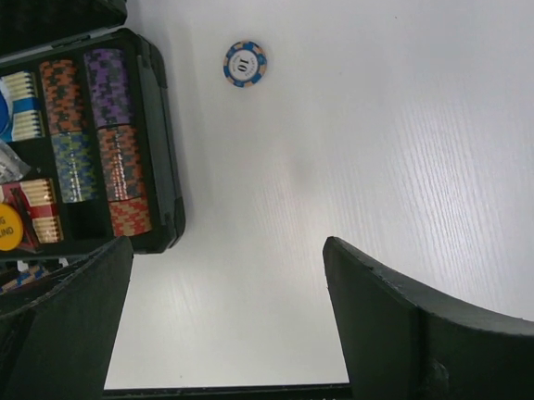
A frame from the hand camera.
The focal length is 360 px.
- Along the viewing direction, how far away is the yellow BIG BLIND button located at [3, 224] (cm)?
- Around 36.5 centimetres.
- Should the TCP slide left or right to align with the yellow BIG BLIND button located at [3, 224]?
- Left.
